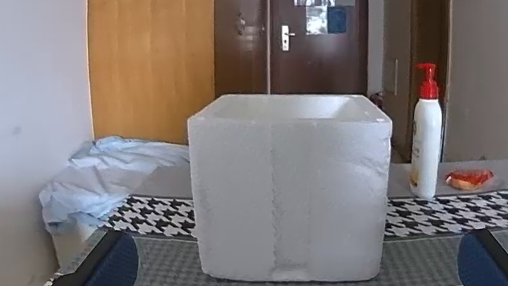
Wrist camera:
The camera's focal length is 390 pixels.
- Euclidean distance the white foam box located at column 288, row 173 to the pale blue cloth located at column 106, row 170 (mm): 1259
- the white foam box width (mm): 175
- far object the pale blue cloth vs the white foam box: pale blue cloth
